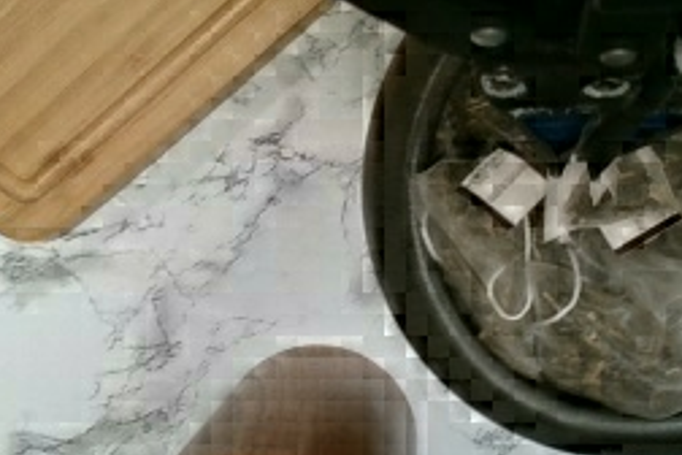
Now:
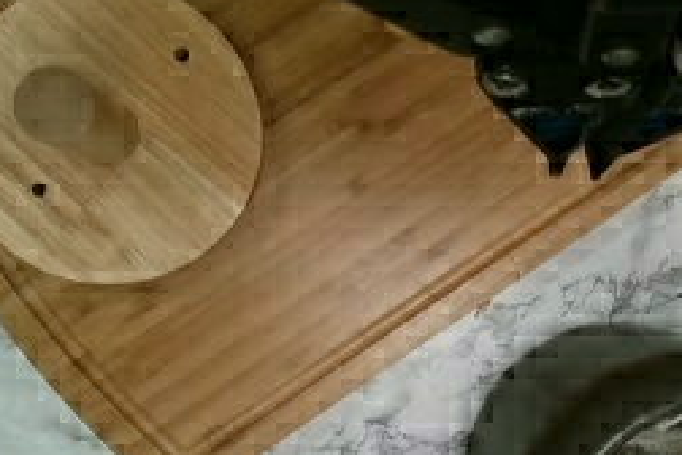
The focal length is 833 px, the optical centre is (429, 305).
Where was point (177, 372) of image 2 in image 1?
[0, 86]
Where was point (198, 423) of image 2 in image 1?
[36, 149]
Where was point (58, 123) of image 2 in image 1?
out of view
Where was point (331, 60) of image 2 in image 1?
out of view
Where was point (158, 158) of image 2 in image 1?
out of view
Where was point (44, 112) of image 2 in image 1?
out of view
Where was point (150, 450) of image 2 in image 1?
out of view
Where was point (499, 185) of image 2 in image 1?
out of view
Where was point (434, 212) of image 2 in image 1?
out of view
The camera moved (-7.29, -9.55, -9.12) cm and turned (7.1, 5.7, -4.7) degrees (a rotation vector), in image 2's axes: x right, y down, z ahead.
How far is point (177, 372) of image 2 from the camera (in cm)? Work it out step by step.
Match in image 1: (0, 86)
Lens distortion: small
Without the rotation = (0, 86) rotated by (-7.1, -5.7, 4.7) degrees = (-81, 146)
Parallax in x = -81 - 177 = -258 px
Pixels from centre = -81 - 429 = -510 px
Depth = (focal length · move right - pixels from centre · move ahead) / parallax = (833 · (-7.29) - (-510) · (-9.12)) / (-258) = (-6072.57 - 4651.2) / (-258) = -10723.77 / (-258) = 41.6 cm
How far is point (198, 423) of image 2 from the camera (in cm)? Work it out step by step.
Match in image 1: (36, 149)
Lens distortion: small
Without the rotation = (36, 149) rotated by (-7.1, -5.7, 4.7) degrees = (-51, 212)
Parallax in x = -51 - 198 = -249 px
Pixels from centre = -51 - 429 = -480 px
Depth = (focal length · move right - pixels from centre · move ahead) / parallax = (833 · (-7.29) - (-480) · (-9.12)) / (-249) = (-6072.57 - 4377.6) / (-249) = -10450.17 / (-249) = 42.0 cm
